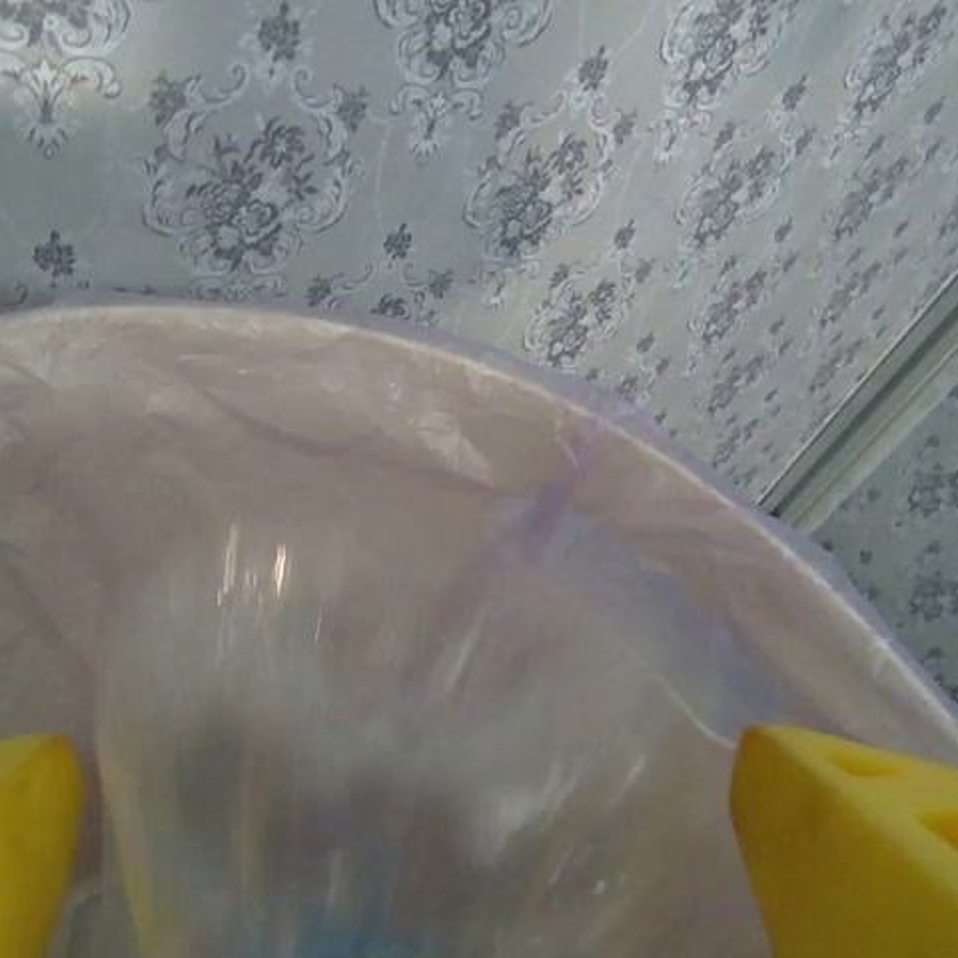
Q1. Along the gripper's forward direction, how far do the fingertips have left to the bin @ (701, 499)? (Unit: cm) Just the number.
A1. 10

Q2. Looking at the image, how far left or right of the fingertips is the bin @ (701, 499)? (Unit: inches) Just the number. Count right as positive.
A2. 3

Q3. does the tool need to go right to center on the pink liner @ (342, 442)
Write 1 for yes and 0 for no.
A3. 0

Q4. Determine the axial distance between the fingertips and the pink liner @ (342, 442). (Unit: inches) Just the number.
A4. 5

